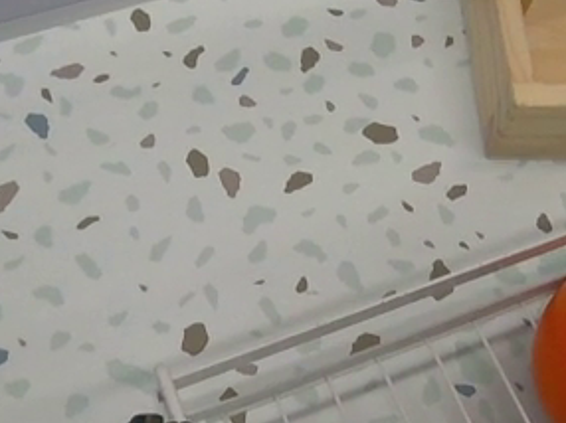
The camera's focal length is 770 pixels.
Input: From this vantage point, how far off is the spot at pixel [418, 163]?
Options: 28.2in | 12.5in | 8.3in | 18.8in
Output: 18.8in
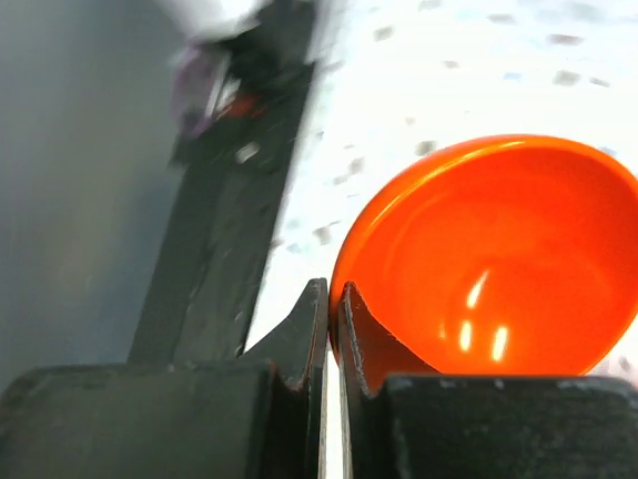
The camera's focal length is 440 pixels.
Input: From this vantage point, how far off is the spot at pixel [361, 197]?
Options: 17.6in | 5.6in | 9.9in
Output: 17.6in
